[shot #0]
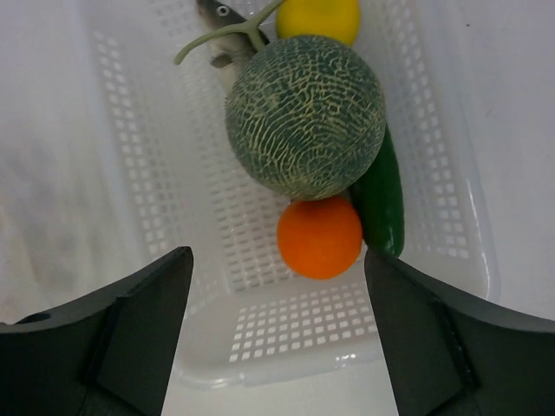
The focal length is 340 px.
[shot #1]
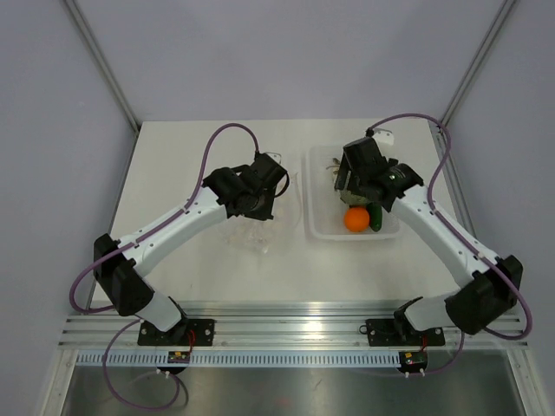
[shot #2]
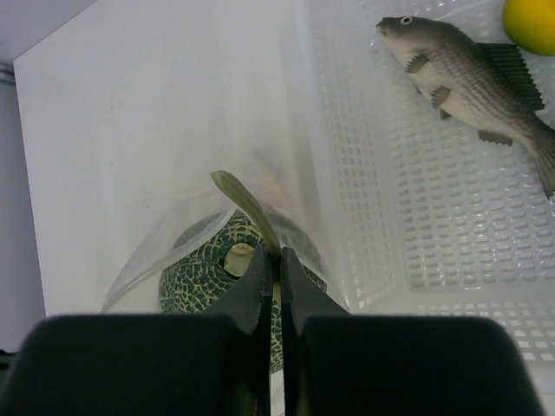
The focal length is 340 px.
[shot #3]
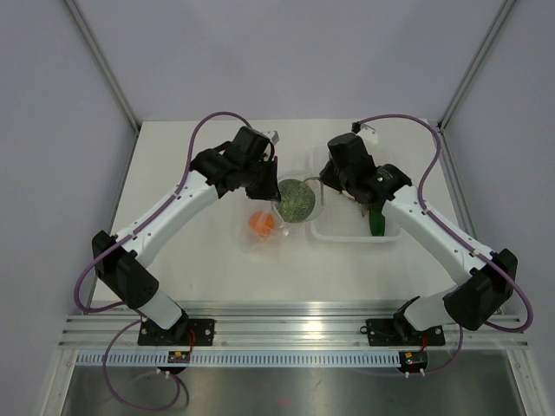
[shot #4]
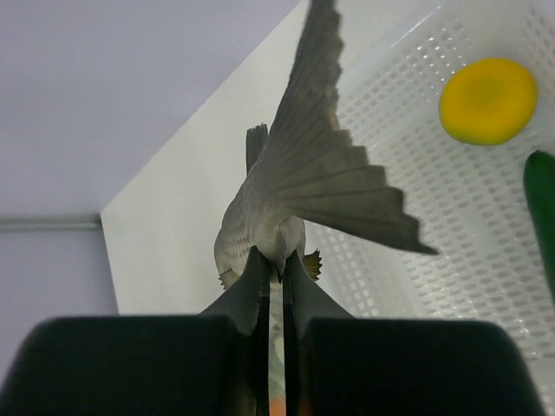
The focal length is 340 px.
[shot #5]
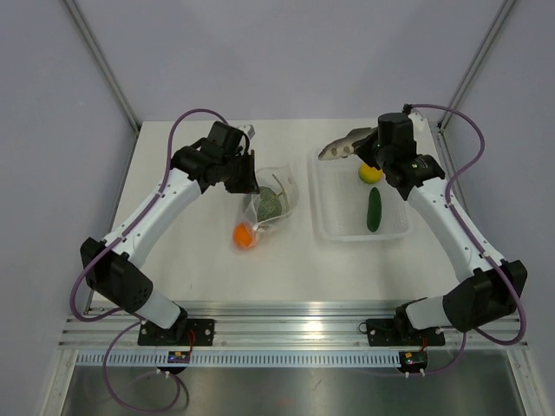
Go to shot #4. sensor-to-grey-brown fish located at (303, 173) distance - 9.9 centimeters.
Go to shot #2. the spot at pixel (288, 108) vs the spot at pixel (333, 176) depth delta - 12.7 centimeters.
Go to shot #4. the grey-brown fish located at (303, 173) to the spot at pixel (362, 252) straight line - 33.3 centimeters.
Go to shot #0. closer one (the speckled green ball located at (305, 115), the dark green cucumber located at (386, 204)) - The speckled green ball.
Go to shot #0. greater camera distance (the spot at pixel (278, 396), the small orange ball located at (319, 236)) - The spot at pixel (278, 396).
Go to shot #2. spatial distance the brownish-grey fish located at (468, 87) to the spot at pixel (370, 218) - 14.0 centimeters.
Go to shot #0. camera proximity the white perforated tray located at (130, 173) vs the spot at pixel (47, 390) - The spot at pixel (47, 390).
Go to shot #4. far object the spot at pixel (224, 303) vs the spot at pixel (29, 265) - The spot at pixel (29, 265).
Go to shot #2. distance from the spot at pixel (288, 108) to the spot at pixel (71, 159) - 42.5 centimeters.
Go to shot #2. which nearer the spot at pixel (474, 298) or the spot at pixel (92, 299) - The spot at pixel (474, 298).
